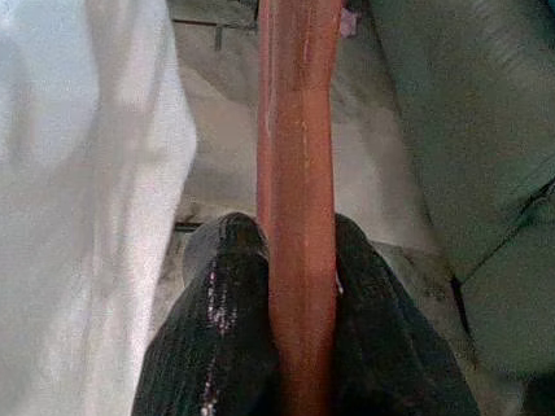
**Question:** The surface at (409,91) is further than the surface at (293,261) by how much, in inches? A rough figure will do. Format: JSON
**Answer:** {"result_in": 38}

